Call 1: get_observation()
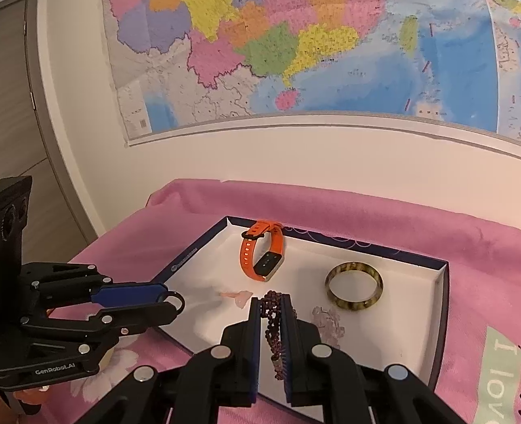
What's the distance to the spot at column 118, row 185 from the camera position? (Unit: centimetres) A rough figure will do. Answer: Around 80 centimeters.
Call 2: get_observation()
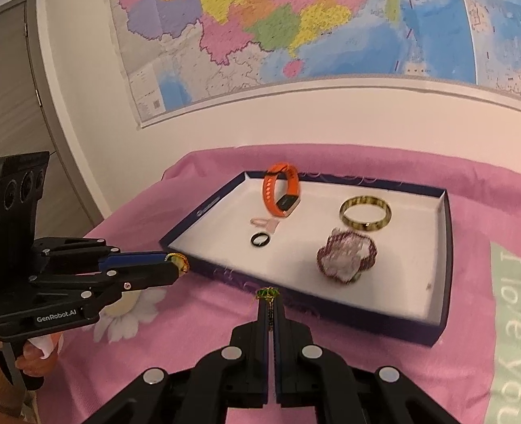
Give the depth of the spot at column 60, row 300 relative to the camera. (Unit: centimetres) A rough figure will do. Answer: Around 10 centimeters.
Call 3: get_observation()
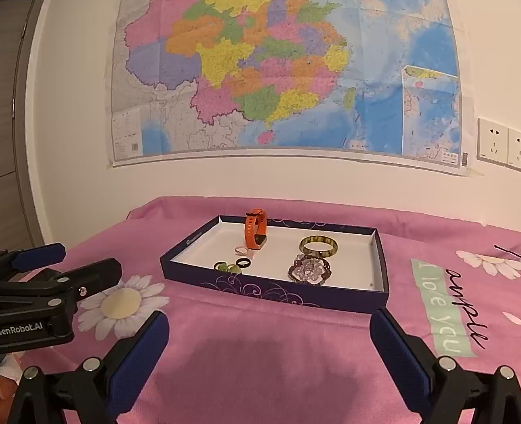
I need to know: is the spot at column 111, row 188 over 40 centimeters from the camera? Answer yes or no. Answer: Yes.
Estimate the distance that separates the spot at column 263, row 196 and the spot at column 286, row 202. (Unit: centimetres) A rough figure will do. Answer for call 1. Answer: Around 4 centimeters.
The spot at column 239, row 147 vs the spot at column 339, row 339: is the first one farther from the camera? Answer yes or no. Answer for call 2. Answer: Yes.
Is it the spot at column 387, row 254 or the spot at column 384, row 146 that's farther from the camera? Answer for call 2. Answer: The spot at column 384, row 146.
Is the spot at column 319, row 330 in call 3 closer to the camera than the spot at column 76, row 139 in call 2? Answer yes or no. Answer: Yes.
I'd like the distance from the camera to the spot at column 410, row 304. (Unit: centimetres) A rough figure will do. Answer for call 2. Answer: Around 16 centimeters.
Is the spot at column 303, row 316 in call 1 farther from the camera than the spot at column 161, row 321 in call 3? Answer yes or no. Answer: Yes.
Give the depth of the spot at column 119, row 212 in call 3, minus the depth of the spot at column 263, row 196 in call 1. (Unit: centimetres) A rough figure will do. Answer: 32 centimeters.
